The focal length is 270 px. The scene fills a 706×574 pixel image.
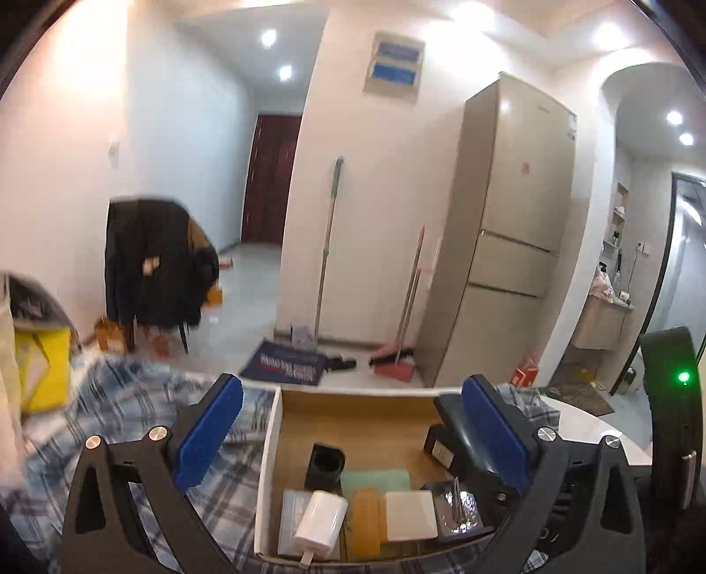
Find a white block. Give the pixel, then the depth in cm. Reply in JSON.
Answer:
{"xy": [411, 515], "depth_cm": 16.9}

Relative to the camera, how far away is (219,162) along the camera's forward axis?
2.714 m

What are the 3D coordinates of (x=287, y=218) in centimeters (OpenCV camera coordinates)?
(-38.1, -46.5, 151.0)

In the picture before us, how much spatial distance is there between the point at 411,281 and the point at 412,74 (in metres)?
1.284

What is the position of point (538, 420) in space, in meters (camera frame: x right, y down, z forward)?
(0.270, 0.177, 0.296)

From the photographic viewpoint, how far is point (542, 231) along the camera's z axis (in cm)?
106.9

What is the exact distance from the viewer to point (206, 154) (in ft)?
7.688

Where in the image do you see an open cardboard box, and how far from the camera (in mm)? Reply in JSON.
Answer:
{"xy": [268, 446], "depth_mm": 201}

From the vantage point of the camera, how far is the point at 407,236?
156.0 centimetres

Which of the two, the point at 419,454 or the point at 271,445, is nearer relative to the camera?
the point at 271,445

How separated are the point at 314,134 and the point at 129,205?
1.076 m

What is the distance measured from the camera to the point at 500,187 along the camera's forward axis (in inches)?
39.66

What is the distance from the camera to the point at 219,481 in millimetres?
189

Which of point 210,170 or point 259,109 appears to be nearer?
point 210,170

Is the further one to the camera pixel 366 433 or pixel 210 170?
pixel 210 170

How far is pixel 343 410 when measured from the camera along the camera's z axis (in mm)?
291

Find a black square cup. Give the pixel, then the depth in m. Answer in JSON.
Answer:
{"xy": [326, 462], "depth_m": 0.207}

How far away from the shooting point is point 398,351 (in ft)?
5.118

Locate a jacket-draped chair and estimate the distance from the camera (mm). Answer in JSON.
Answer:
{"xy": [154, 265], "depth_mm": 1025}

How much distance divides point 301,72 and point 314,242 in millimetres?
2551

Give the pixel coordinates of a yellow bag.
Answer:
(41, 367)

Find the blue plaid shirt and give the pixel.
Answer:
[132,424]

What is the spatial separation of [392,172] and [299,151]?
21.84 inches
